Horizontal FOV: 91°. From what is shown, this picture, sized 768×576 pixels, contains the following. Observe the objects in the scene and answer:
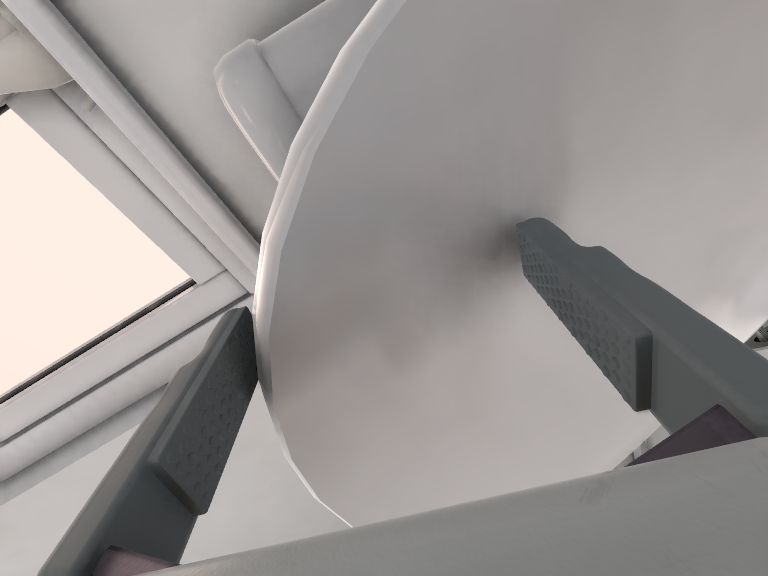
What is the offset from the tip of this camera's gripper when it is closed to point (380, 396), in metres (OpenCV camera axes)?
(-0.001, 0.041, 0.000)

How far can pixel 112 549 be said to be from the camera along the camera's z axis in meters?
0.072

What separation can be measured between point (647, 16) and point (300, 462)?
202mm

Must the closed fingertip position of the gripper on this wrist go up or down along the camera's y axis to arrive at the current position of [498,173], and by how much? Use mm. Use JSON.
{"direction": "up", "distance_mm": 40}

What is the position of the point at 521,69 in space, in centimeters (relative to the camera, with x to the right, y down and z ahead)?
(4.3, -6.8, 11.8)

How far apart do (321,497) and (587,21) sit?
0.644ft

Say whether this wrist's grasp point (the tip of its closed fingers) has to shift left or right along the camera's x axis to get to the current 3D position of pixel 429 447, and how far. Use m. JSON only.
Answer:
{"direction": "right", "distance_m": 0.021}

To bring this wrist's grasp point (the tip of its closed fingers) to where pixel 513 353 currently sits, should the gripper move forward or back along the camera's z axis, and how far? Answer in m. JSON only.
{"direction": "forward", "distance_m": 0.029}

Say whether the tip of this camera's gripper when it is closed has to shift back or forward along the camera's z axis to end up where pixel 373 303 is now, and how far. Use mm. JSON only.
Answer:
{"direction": "back", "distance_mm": 19}

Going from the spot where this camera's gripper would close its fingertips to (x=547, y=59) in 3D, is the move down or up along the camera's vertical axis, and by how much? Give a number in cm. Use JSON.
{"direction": "up", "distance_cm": 7.4}

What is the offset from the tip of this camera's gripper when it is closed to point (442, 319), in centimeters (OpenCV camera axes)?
(2.2, 1.1, -0.1)

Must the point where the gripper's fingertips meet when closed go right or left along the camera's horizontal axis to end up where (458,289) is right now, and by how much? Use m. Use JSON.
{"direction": "right", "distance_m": 0.028}

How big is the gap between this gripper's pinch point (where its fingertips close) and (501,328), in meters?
0.056

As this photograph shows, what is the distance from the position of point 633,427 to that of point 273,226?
0.299 metres

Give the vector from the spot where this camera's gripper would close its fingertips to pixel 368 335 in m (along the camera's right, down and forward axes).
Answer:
(-0.005, 0.015, -0.014)

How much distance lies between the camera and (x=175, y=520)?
0.296 feet

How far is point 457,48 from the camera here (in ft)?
0.348

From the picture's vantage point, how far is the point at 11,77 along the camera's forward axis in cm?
31.0

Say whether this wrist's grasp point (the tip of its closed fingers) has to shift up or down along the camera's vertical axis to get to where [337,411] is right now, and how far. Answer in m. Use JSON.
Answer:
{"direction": "down", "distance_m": 0.044}

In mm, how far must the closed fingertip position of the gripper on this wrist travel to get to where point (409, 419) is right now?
57
